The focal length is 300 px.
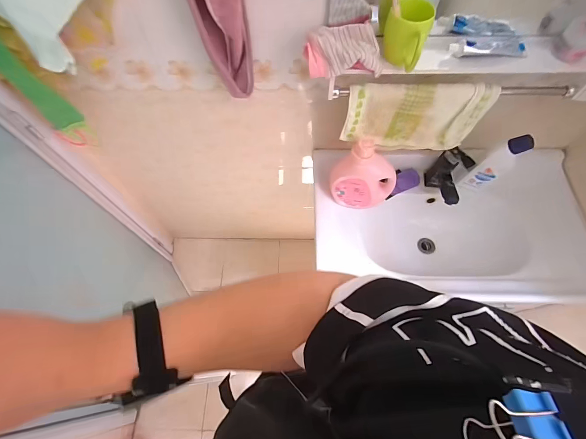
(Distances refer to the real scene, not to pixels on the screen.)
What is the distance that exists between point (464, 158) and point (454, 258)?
1.180 ft

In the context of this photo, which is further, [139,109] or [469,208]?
[469,208]

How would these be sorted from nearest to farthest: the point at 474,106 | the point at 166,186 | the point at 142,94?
the point at 474,106
the point at 142,94
the point at 166,186

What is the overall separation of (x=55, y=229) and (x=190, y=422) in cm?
123.1

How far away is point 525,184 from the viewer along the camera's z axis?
1090 millimetres

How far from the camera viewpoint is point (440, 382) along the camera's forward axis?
0.183 metres

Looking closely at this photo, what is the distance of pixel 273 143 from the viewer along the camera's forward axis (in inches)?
40.86

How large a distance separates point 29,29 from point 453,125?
35.08 inches

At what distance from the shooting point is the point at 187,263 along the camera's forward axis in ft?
5.366

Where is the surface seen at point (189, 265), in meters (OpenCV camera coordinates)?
(-0.562, 0.252, 1.639)

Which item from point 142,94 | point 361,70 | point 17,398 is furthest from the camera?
point 142,94

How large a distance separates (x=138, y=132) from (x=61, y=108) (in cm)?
19.8

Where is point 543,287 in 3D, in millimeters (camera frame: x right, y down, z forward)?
(787, 213, 946)

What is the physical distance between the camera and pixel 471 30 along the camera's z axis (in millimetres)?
667

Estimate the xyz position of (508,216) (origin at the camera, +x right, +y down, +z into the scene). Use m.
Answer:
(0.697, -0.009, 0.972)

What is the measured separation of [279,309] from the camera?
274 millimetres

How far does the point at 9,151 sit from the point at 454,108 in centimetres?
96.4

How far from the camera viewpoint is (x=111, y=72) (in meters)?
0.733

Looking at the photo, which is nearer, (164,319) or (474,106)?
(164,319)

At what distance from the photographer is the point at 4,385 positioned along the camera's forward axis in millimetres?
207

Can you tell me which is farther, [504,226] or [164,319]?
[504,226]

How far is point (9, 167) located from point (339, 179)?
73.9 centimetres

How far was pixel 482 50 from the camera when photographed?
631 millimetres
